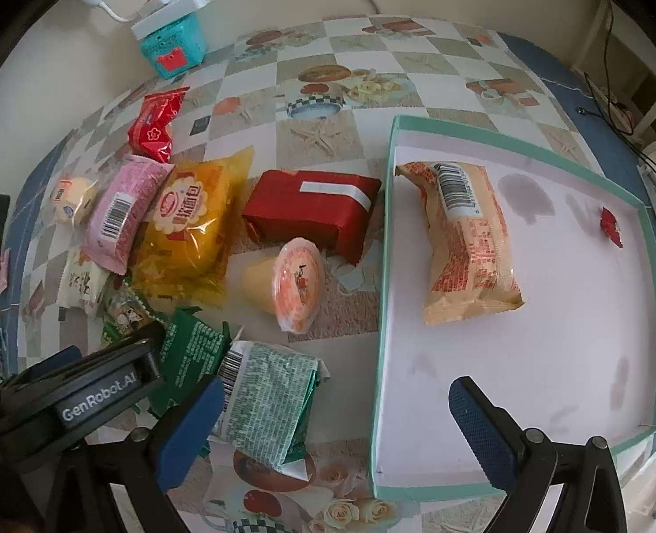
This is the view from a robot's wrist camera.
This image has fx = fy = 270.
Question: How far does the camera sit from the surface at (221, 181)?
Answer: 15.6 centimetres

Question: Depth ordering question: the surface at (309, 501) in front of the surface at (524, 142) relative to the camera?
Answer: yes

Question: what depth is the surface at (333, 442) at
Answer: 13.1 centimetres

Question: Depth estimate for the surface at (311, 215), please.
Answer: 14.5 centimetres

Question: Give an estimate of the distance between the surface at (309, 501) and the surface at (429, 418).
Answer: 9.1 centimetres

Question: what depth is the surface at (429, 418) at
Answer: 12.8 centimetres

